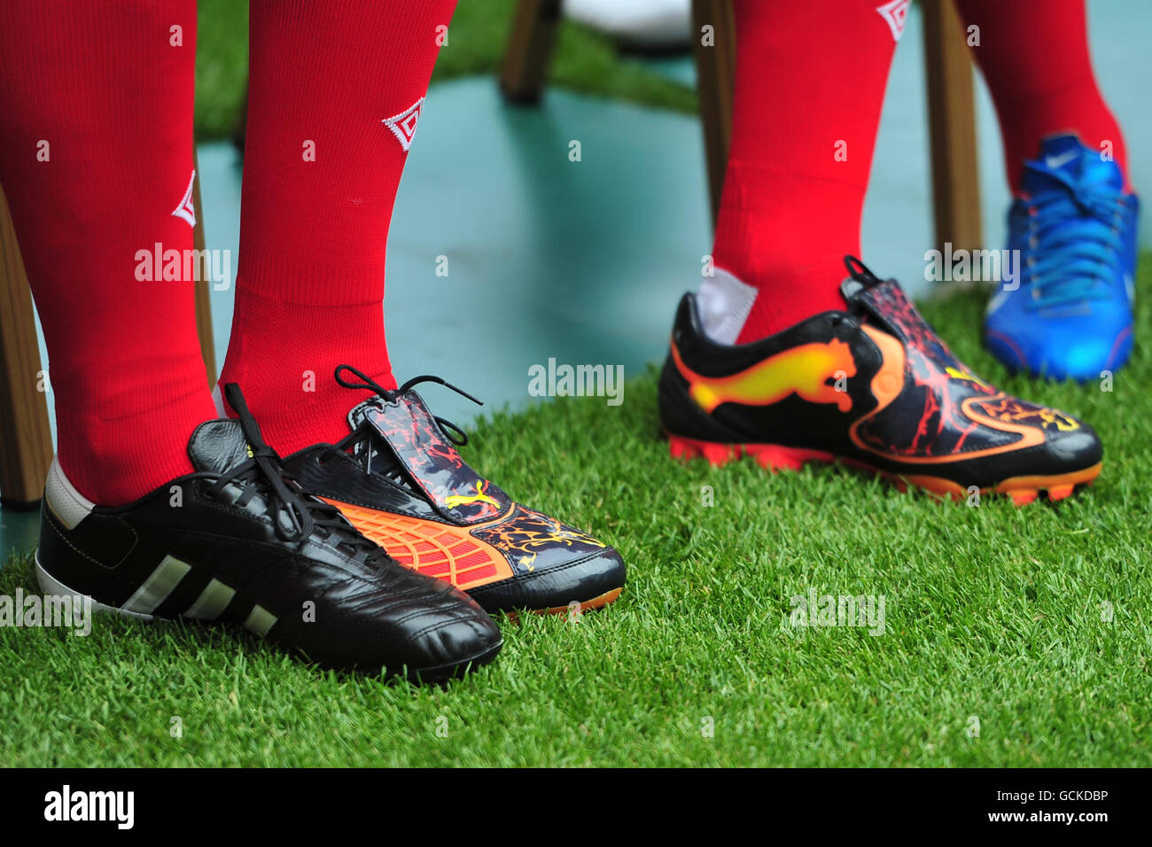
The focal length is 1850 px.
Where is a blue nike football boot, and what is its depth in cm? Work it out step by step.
Location: (1067, 268)
Edge pixels: (1055, 376), (1078, 140)
Size in pixels = √((1078 - 1055)² + (376 - 140)²) = 237 px
Real size ≈ 17.5 cm
Distance = focal length · real size / size in pixels = 1850 · 17.5 / 237 = 136.6 cm
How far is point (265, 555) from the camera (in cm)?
94.3
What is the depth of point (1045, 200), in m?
1.378
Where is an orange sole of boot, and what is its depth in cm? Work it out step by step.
Location: (903, 483)
Edge pixels: (668, 448), (1090, 483)
Size in pixels = √((1090 - 668)² + (483 - 448)²) = 423 px
Real size ≈ 26.2 cm
Distance = focal length · real size / size in pixels = 1850 · 26.2 / 423 = 114.6 cm
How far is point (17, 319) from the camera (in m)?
1.114
